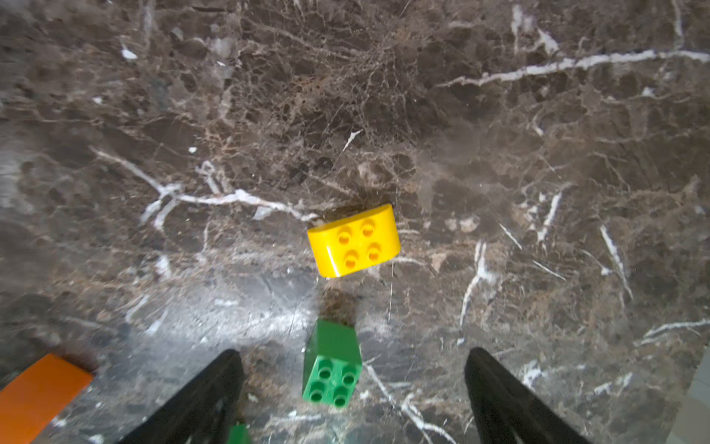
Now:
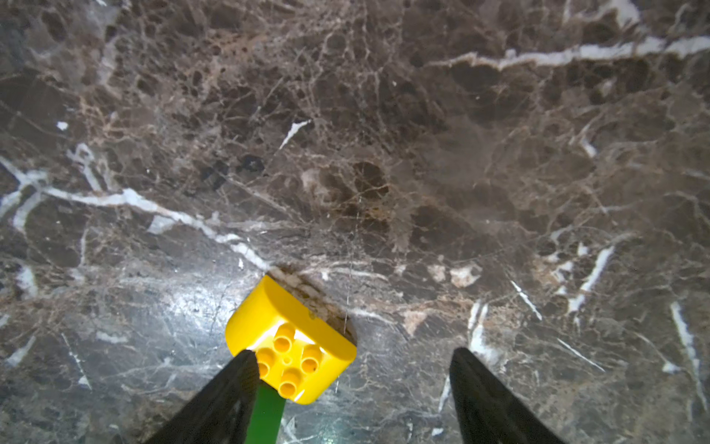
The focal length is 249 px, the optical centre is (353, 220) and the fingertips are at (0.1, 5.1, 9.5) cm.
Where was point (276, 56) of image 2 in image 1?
[338, 90]
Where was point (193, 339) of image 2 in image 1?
[286, 295]
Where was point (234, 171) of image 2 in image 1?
[313, 169]
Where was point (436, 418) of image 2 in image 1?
[459, 331]
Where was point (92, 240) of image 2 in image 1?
[212, 230]
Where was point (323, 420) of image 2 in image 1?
[380, 344]
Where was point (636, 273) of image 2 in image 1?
[576, 209]
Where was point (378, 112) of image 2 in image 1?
[406, 120]
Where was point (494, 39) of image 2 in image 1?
[474, 67]
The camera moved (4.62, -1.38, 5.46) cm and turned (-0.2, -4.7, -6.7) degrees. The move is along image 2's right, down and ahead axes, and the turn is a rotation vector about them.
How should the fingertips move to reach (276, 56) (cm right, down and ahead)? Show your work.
Same point in image 1: (338, 90)
Lens distortion: small
Corrected for the turn = (338, 90) rotated by (0.2, 4.7, 6.7) degrees = (374, 89)
Parallax in x = 374 - 276 = 98 px
Pixels from centre = 374 - 353 = 21 px
Depth = (focal length × move right - pixels from centre × move ahead) / parallax = (249 × 4.62 - 21 × 5.46) / 98 = (1150.38 - 114.66) / 98 = 1035.72 / 98 = 10.6 cm
Right of the camera ≈ -3.3 cm
Down from the camera ≈ -6.5 cm
Offset = (right, down, depth) - fingertips = (-3.3, -6.5, 10.6) - (0.1, 5.1, 9.5) = (-3.4, -11.6, 1.1) cm
If I closed now, would that point be between the fingertips? no
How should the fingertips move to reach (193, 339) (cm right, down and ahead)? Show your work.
Same point in image 1: (286, 295)
Lens distortion: small
Corrected for the turn = (286, 295) rotated by (0.2, 4.7, 6.7) degrees = (299, 286)
Parallax in x = 299 - 193 = 106 px
Pixels from centre = 299 - 353 = -54 px
Depth = (focal length × move right - pixels from centre × move ahead) / parallax = (249 × 4.62 - (-54) × 5.46) / 106 = (1150.38 - (-294.84)) / 106 = 1445.22 / 106 = 13.6 cm
Right of the camera ≈ -8.8 cm
Down from the camera ≈ 6.0 cm
Offset = (right, down, depth) - fingertips = (-8.8, 6.0, 13.6) - (0.1, 5.1, 9.5) = (-8.9, 0.9, 4.1) cm
If I closed now, would that point be between the fingertips? no
